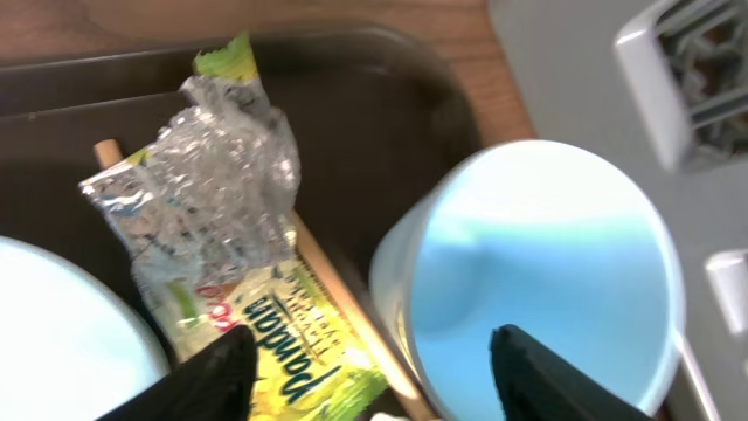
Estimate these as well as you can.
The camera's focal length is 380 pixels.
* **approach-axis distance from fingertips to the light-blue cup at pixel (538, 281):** 4.9 centimeters
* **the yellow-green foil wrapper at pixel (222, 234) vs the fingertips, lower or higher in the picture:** Higher
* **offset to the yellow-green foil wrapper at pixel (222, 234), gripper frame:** 5.5 centimeters left, 0.4 centimeters up, 4.8 centimeters forward
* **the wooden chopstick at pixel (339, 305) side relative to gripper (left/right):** Left
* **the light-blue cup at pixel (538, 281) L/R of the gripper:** Right
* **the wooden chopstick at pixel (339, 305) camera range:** 15.6 centimeters
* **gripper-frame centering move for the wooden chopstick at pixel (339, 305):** 1.4 centimeters left, 3.1 centimeters down
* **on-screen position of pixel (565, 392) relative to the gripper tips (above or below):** Below
